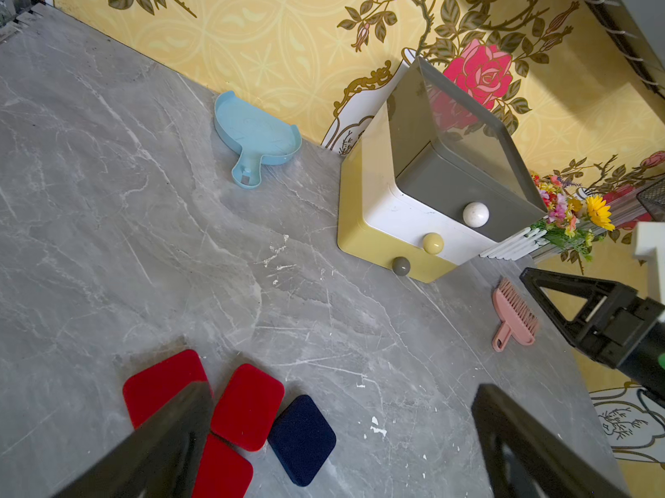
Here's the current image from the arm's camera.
### Approach-axis distance from fingertips to the white knob, please. [centimetres]
25.1 centimetres

### The white knob - right of the hand or not? Reply YES or NO.
YES

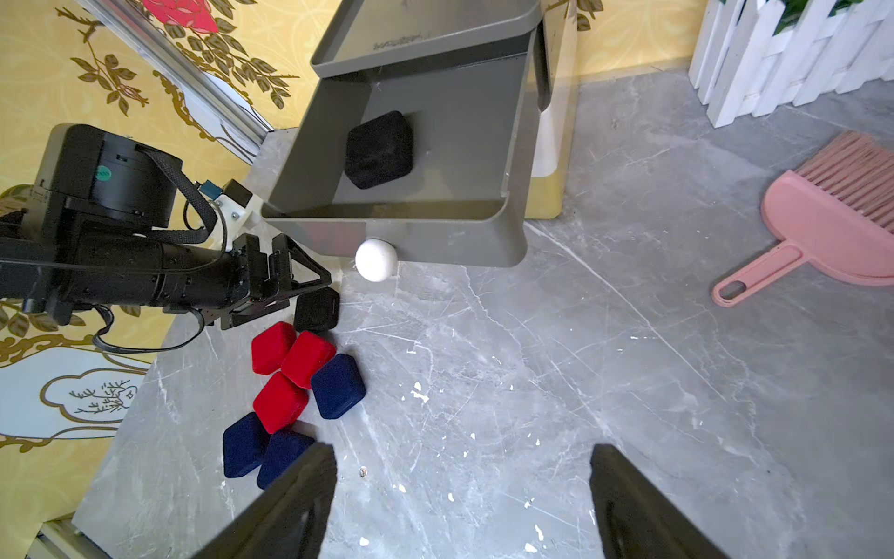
### Approach-axis distance from fingertips to the white knob, please. [centimetres]
13.7 centimetres

### The white knob - right of the hand or not? Reply YES or NO.
NO

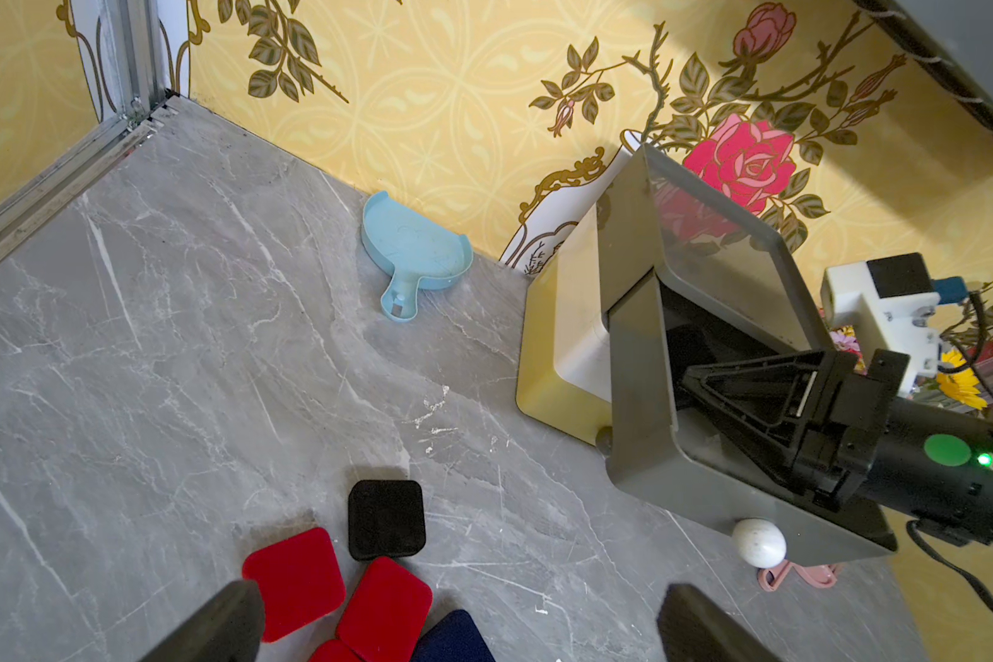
### Approach-axis distance from fingertips to the white knob, please. [centimetres]
13.1 centimetres

### The close black velvet rounded-square box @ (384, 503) - right of the hand or not? Reply YES or NO.
NO

